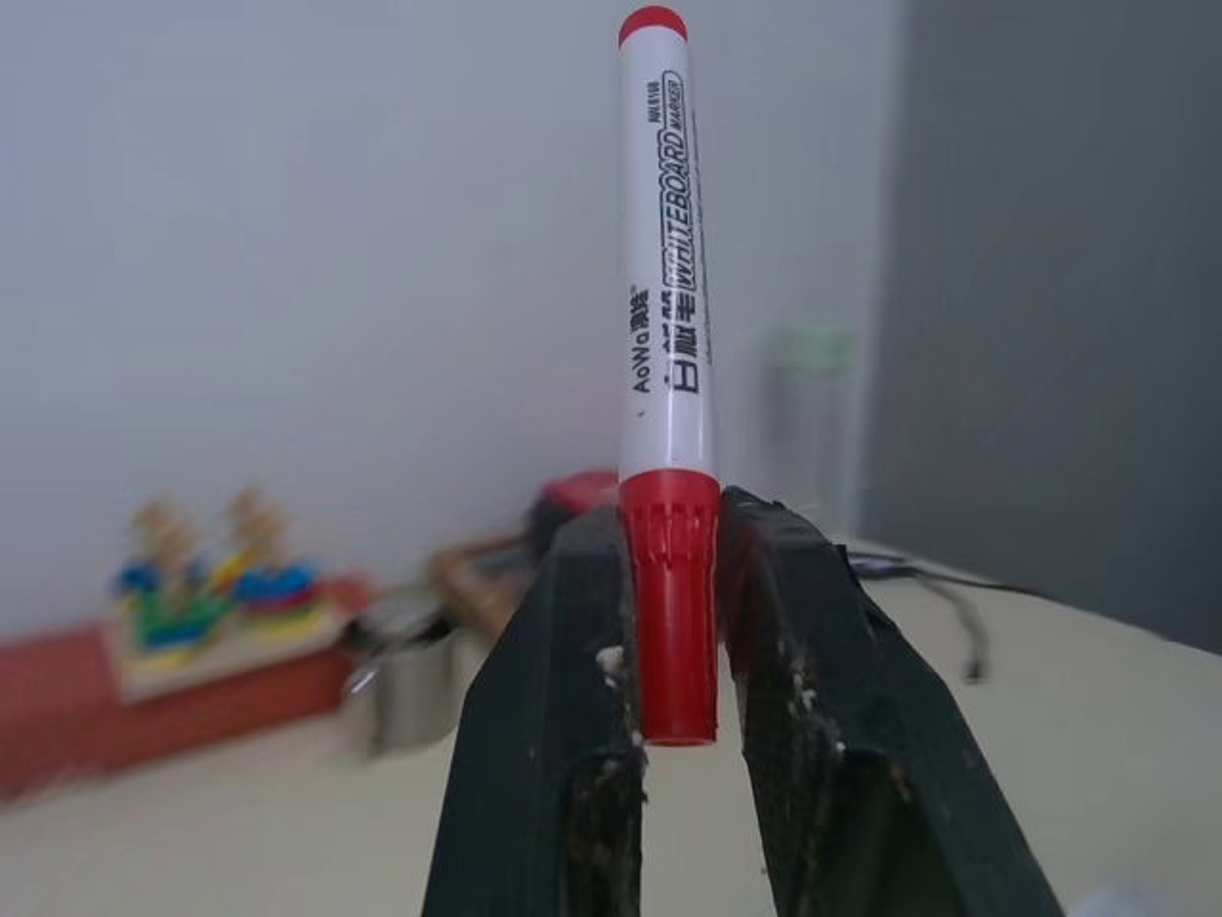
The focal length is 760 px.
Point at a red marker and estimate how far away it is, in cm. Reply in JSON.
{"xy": [669, 469], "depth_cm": 10.0}
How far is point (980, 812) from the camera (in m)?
0.056
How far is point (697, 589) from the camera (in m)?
0.092
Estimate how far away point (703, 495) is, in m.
0.098
